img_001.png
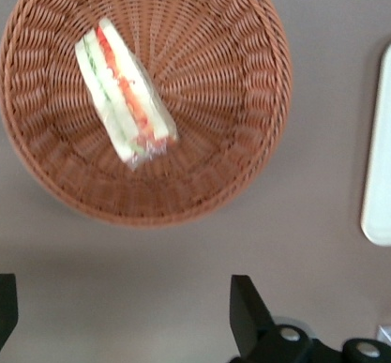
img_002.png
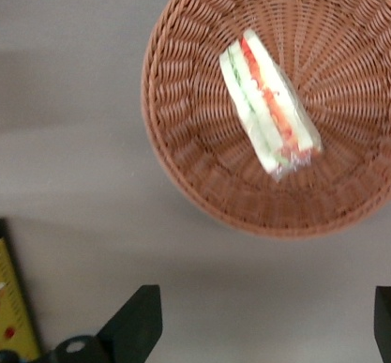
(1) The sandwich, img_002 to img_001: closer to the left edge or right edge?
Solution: Left edge
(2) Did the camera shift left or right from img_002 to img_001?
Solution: Right
